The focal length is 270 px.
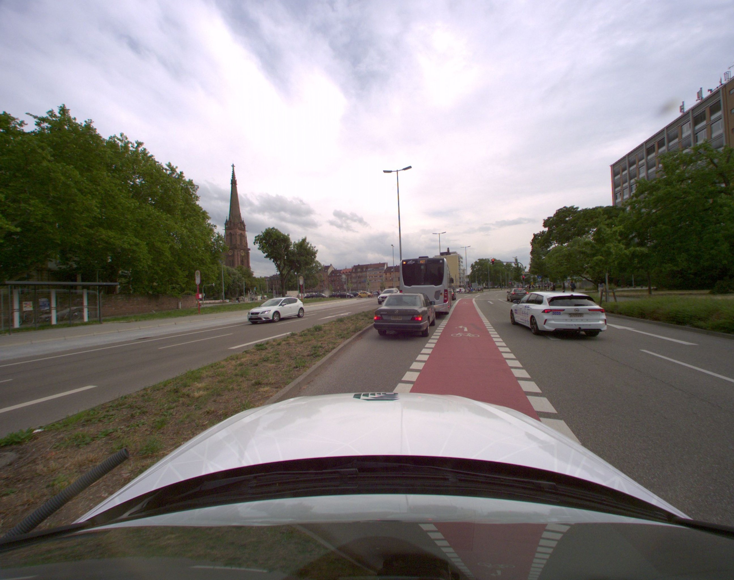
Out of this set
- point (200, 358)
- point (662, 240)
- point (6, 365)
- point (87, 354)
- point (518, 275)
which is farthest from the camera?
point (518, 275)

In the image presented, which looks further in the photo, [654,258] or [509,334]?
[654,258]

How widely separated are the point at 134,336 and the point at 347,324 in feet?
35.3

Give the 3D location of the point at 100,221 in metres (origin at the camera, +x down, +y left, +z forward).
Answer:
(-5.56, 22.87, 23.11)

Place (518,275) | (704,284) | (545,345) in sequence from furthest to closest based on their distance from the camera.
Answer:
(518,275) → (704,284) → (545,345)

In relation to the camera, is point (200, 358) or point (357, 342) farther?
point (357, 342)

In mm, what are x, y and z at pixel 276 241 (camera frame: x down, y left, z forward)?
(-6689, 13999, 40138)

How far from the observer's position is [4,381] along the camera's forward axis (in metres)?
4.59

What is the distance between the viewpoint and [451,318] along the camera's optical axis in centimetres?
1439

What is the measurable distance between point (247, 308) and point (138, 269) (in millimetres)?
10758

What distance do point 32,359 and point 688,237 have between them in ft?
115

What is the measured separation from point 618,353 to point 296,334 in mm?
8865

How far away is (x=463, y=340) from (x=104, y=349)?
12.6m

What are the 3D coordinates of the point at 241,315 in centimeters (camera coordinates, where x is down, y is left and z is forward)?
(220, 1073, 2259)

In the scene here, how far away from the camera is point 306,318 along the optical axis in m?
17.7

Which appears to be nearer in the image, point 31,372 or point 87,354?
point 31,372

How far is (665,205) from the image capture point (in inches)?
837

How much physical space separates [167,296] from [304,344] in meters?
39.6

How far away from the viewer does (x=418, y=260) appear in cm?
1441

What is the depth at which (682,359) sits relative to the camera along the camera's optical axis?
221 inches

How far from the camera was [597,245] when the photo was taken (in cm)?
1590

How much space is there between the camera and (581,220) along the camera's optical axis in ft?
203

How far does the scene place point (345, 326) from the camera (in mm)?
11346
